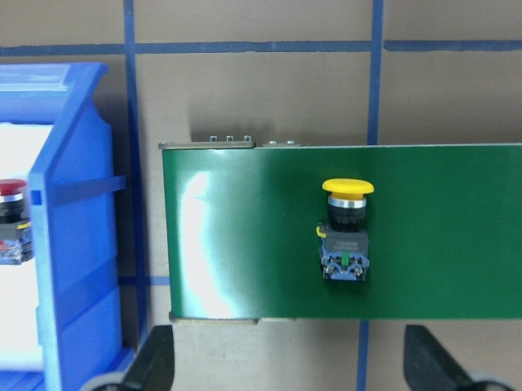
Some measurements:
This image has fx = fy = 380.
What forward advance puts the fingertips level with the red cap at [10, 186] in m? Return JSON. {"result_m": 0.184}
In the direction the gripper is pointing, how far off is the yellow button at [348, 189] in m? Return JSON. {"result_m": 0.149}
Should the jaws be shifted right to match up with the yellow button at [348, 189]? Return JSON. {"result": true}
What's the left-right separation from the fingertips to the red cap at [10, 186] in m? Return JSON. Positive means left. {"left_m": 0.242}
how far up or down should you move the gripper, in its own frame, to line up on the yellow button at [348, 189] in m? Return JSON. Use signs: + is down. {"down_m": -0.047}
